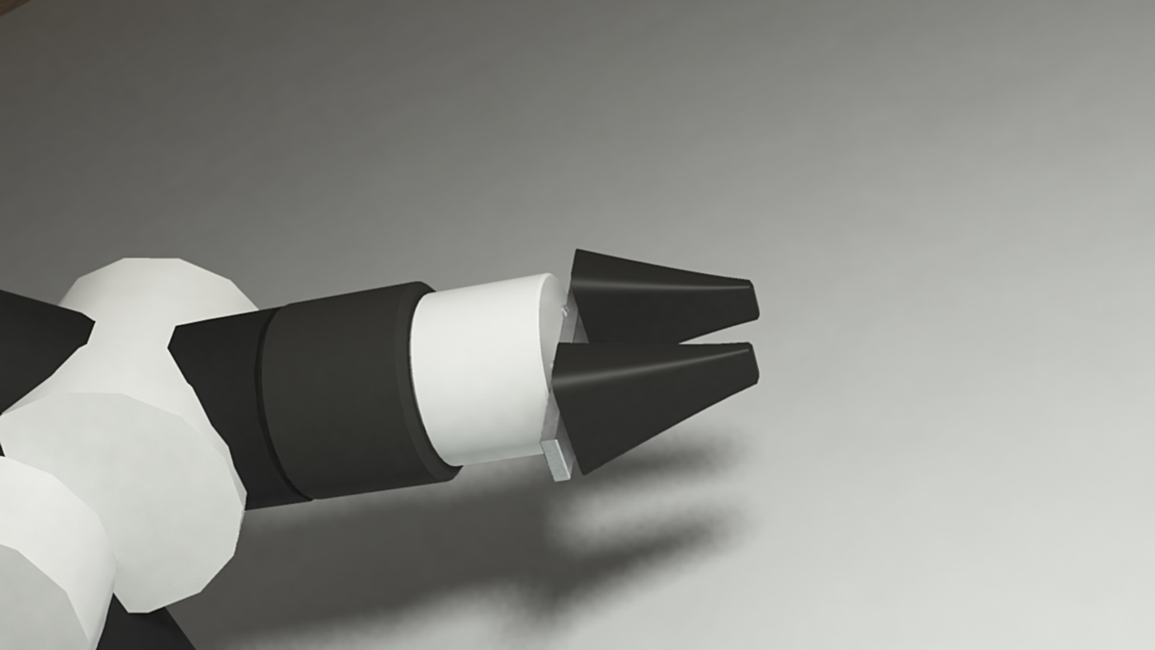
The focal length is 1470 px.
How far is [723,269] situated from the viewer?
822mm

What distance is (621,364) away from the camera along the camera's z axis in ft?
1.606

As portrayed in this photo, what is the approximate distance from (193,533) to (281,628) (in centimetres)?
18.4

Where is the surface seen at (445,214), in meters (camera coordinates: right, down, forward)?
(-0.095, -0.080, 1.059)

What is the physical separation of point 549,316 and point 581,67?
0.721 m

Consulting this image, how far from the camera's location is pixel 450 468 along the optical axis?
1.756 ft

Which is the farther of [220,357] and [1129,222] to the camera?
[1129,222]

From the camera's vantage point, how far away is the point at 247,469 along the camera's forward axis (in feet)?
1.728

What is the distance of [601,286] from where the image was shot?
0.531 metres

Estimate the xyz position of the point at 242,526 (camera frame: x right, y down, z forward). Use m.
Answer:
(-0.182, 0.110, 0.800)

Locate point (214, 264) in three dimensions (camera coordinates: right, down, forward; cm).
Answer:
(-28.9, -4.8, 117.0)

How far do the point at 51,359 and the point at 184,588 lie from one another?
0.098 m

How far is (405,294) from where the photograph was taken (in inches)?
20.67

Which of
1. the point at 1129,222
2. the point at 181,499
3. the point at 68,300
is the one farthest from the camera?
the point at 1129,222

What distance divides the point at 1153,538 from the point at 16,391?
40.4cm

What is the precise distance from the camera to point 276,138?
1394 millimetres

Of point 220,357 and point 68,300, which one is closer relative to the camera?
point 220,357

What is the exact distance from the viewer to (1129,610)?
50.3cm

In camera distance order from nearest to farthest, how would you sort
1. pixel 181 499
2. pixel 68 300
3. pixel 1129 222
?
pixel 181 499
pixel 68 300
pixel 1129 222

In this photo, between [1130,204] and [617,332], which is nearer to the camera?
[617,332]

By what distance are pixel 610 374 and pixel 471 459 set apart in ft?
0.230

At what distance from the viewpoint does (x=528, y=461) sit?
2.420 feet

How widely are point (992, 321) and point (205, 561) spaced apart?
0.366m
